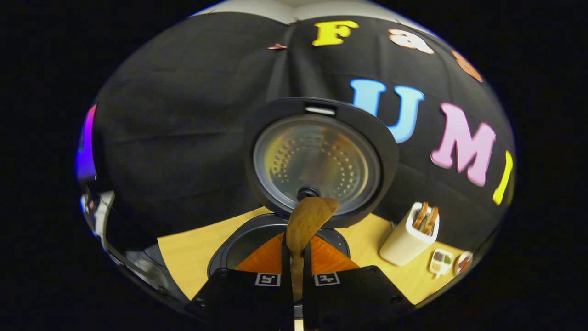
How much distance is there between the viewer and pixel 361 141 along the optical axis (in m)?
0.149

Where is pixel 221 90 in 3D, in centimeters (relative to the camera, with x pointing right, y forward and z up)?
(-43.3, 67.2, 52.4)

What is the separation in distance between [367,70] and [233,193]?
125.9cm

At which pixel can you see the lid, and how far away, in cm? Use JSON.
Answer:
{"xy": [316, 158], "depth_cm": 19.6}

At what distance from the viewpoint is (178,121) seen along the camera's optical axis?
632mm

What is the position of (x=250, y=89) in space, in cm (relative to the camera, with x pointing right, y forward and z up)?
(-26.3, 71.7, 52.7)

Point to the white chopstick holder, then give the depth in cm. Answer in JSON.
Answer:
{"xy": [408, 239], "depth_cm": 25.2}

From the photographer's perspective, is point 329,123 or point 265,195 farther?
point 265,195

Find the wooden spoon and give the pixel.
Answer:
(307, 220)

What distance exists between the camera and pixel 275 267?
75mm

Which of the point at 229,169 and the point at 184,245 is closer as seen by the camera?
the point at 184,245

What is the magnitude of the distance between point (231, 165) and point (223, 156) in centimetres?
9.2

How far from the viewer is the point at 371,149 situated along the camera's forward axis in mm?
150

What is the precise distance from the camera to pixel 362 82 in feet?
1.658

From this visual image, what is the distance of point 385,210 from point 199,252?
0.773 m

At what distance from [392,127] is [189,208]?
1.396m

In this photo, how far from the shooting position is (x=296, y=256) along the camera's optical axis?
95 mm

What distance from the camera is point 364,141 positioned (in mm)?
148

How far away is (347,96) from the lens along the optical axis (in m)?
0.584
